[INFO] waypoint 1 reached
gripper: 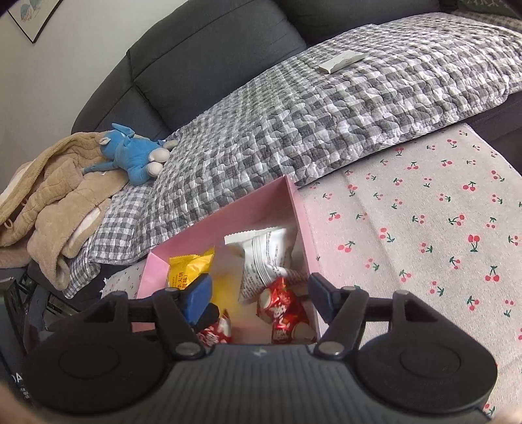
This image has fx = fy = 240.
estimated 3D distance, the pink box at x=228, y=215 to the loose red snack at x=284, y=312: 17 cm
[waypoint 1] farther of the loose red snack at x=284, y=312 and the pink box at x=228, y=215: the pink box
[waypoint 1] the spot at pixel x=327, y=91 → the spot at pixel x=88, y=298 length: 95 cm
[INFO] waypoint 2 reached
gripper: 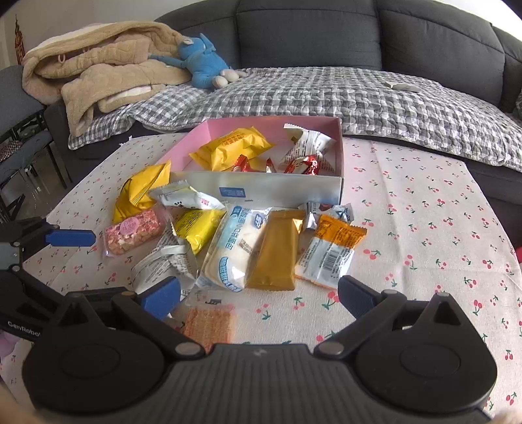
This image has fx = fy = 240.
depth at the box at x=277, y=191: 27 cm
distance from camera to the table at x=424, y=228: 23 cm
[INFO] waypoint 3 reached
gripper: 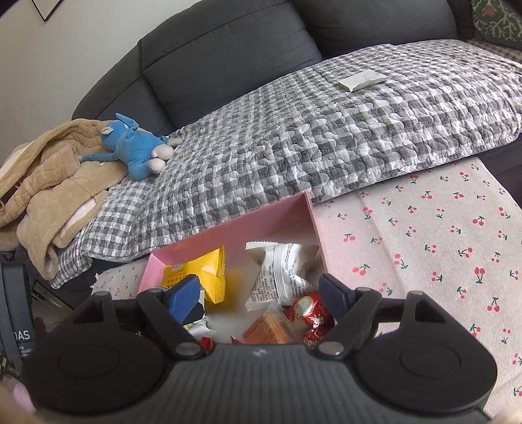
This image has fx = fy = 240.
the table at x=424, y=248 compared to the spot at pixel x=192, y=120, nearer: the table at x=424, y=248
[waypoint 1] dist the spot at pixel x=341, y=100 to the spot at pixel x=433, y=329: 30 cm
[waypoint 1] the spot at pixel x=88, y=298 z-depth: 70 cm
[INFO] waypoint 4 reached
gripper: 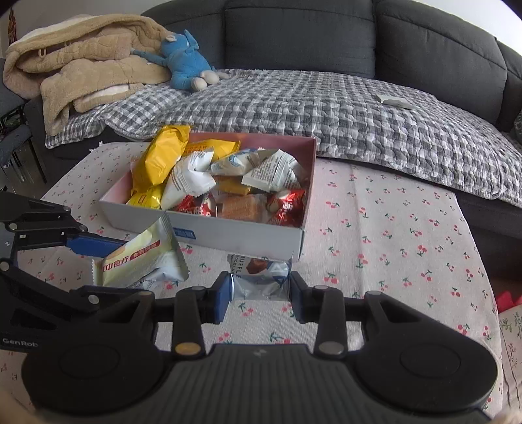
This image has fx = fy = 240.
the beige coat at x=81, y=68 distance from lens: 53 cm
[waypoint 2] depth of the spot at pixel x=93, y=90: 56 cm
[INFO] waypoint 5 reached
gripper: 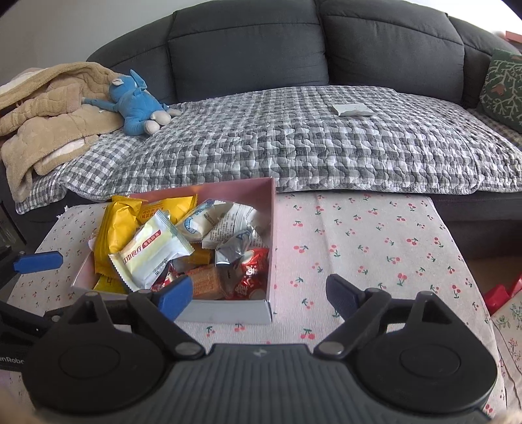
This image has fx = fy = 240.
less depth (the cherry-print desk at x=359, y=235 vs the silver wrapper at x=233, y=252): the silver wrapper
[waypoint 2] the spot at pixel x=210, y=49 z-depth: 68 cm
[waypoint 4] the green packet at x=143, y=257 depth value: 17 cm
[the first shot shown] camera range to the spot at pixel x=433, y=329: 5 cm
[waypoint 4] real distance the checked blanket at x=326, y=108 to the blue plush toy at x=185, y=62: 53 cm
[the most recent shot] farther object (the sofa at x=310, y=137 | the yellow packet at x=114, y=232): the sofa
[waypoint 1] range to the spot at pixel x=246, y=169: 34 cm
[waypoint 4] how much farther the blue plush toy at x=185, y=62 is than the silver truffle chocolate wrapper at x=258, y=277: 50 cm
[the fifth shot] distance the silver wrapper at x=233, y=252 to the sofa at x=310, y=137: 24 cm
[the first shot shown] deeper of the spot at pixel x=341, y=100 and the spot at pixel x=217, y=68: the spot at pixel x=217, y=68
